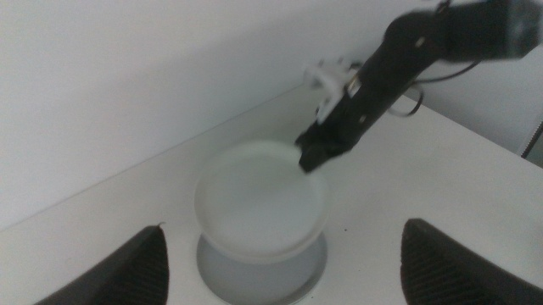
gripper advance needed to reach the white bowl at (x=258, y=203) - 14.7 in.
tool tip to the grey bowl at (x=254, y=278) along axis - 13.0 in.
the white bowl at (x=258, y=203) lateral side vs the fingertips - Left.
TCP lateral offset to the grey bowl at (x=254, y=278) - 1.1 in left.
